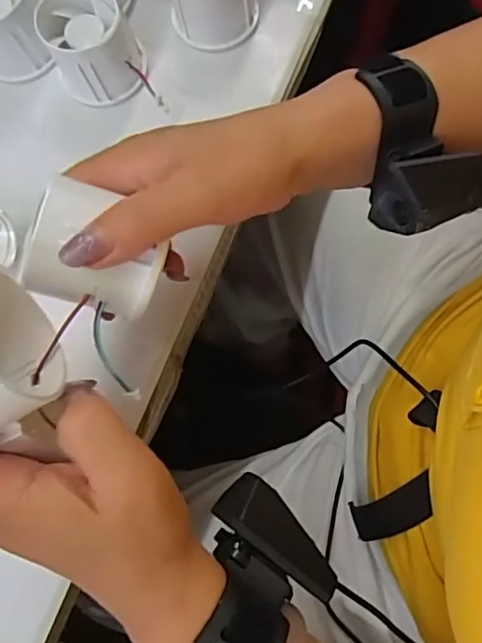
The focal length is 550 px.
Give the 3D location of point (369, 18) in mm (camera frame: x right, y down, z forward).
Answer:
(195, -452, 777)

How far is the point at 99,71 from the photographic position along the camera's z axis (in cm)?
33.8

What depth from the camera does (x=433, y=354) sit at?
36.9 cm

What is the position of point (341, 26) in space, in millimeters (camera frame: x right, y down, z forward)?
(154, -443, 787)

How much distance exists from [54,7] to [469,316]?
0.336 meters

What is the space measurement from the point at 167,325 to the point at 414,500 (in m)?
0.191

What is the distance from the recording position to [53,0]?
334mm

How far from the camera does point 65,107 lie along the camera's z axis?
1.211 feet

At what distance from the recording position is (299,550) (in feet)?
0.918

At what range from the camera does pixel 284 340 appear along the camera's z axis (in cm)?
97.7

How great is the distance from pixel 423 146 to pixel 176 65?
193 millimetres

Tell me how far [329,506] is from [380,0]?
0.692 m

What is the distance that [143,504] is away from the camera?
0.701ft

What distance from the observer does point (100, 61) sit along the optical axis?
1.087ft

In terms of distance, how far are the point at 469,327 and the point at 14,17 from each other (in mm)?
352

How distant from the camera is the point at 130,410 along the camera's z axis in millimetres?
323

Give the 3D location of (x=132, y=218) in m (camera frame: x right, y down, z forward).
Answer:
(-0.040, -0.041, 0.213)
